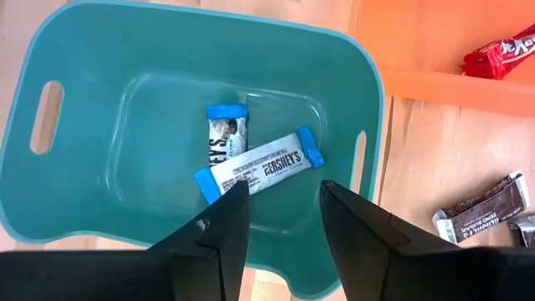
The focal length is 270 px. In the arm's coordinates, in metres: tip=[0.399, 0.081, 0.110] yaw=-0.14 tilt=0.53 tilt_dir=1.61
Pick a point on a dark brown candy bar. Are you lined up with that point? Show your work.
Dark brown candy bar: pixel (478, 213)
Where the gripper would land: (293, 193)
Gap right in the image ~ 0.134 m
Gap up in the image ~ -0.014 m
Image right, in the arm's axes = (cos(yaw), sin(yaw)) = (cos(-0.14), sin(-0.14)) = (0.990, -0.140)
Image up, in the arm's axes = (-sin(yaw), cos(yaw)) = (0.140, 0.990)
Move = gap right * image right + gap up * image up = 0.134 * (0.990, -0.140) + (-0.014) * (0.140, 0.990) = (0.131, -0.033) m
Target = tip + move = (0.399, 0.081) + (0.131, -0.033) = (0.530, 0.048) m
Length of the move = sqrt(0.131**2 + (-0.033)**2) = 0.135 m
Lined up (within 0.02 m)? 0.135 >= 0.02, so no
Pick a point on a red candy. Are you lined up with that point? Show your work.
Red candy: pixel (489, 63)
Where the gripper would land: (293, 193)
Gap right in the image ~ 0.140 m
Gap up in the image ~ 0.093 m
Image right, in the arm's axes = (cos(yaw), sin(yaw)) = (cos(-0.14), sin(-0.14)) = (0.990, -0.140)
Image up, in the arm's axes = (-sin(yaw), cos(yaw)) = (0.140, 0.990)
Move = gap right * image right + gap up * image up = 0.140 * (0.990, -0.140) + 0.093 * (0.140, 0.990) = (0.152, 0.072) m
Target = tip + move = (0.399, 0.081) + (0.152, 0.072) = (0.551, 0.153) m
Length of the move = sqrt(0.152**2 + 0.072**2) = 0.168 m
Lined up (within 0.02 m)? 0.168 >= 0.02, so no
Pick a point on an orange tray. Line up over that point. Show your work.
Orange tray: pixel (419, 34)
Where the gripper would land: (293, 193)
Gap right in the image ~ 0.106 m
Gap up in the image ~ 0.131 m
Image right, in the arm's axes = (cos(yaw), sin(yaw)) = (cos(-0.14), sin(-0.14)) = (0.990, -0.140)
Image up, in the arm's axes = (-sin(yaw), cos(yaw)) = (0.140, 0.990)
Move = gap right * image right + gap up * image up = 0.106 * (0.990, -0.140) + 0.131 * (0.140, 0.990) = (0.123, 0.115) m
Target = tip + move = (0.399, 0.081) + (0.123, 0.115) = (0.522, 0.196) m
Length of the move = sqrt(0.123**2 + 0.115**2) = 0.168 m
Lined up to begin with (within 0.02 m)? 0.168 >= 0.02, so no
